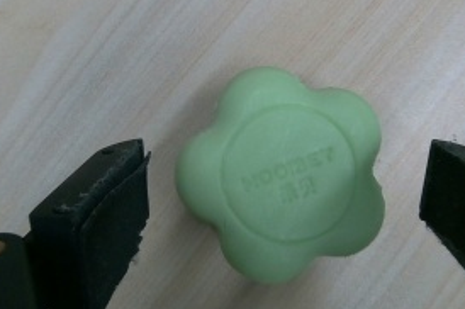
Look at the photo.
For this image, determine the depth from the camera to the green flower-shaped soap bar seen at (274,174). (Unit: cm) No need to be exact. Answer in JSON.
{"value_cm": 10}

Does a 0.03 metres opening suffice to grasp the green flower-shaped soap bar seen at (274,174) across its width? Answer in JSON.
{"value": false}

